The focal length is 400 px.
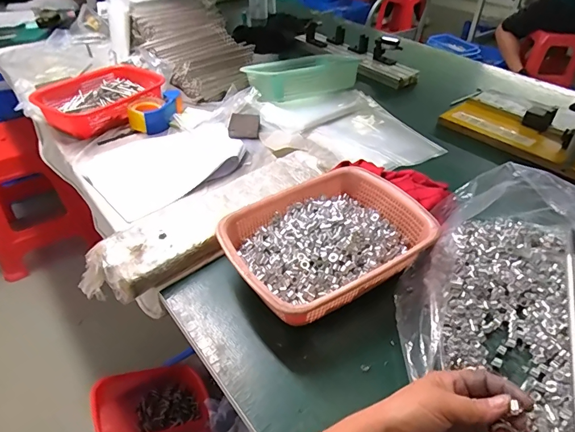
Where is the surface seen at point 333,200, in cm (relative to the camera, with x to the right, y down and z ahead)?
(7.8, -2.7, 68.5)

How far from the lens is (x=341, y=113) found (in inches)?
40.06

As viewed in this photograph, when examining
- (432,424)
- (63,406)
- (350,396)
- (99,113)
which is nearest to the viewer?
(432,424)

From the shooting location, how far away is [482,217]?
68.1 cm

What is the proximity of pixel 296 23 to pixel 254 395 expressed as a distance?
1.402 m

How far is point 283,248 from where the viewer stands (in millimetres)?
595

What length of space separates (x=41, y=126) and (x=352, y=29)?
96.4 cm

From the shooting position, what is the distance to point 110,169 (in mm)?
897

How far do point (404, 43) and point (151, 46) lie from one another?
2.412 ft

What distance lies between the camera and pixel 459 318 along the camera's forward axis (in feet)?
1.787

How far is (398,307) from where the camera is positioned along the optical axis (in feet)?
1.834

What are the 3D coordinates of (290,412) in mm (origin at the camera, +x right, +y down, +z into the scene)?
(3, 225, 461)

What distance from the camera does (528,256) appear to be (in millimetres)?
603

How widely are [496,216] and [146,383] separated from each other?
975 millimetres

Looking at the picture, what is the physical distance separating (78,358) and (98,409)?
495 mm

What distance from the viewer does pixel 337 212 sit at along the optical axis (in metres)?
0.641

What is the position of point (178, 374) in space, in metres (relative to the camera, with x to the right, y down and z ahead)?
(-0.311, 0.454, 1.148)

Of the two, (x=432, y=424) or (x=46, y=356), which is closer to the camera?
(x=432, y=424)

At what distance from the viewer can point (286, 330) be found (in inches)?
21.16

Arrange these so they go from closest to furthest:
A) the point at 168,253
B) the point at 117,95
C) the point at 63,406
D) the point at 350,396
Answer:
the point at 350,396 → the point at 168,253 → the point at 117,95 → the point at 63,406

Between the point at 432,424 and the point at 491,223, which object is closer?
the point at 432,424

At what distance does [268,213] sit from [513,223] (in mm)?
404
